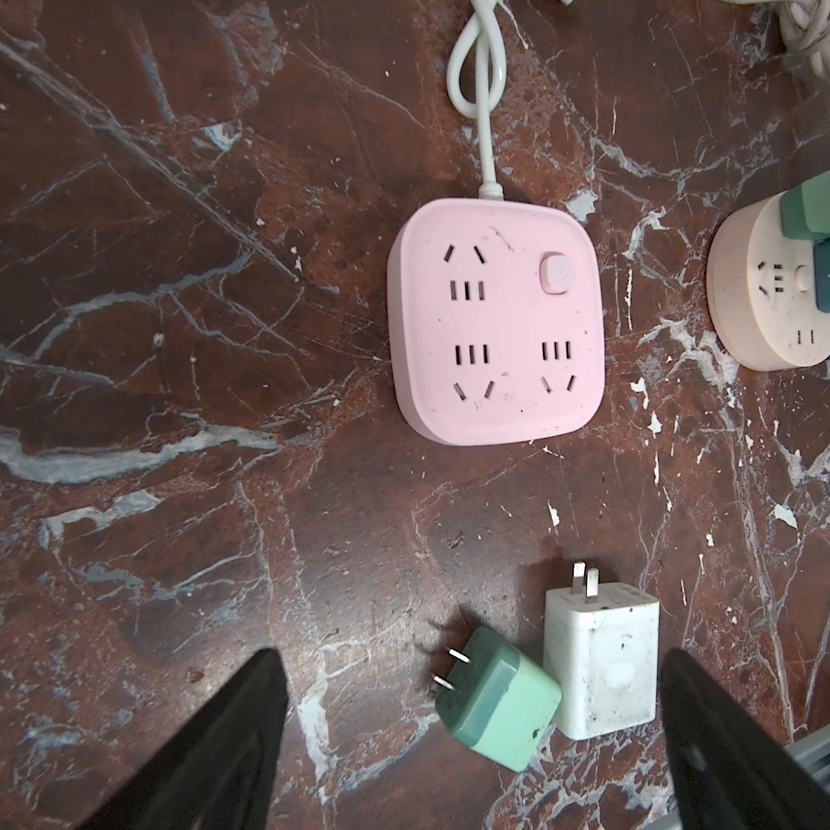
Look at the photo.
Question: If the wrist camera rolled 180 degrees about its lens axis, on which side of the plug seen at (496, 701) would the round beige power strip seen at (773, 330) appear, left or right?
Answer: left

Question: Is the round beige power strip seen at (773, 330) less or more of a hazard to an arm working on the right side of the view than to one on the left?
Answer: more

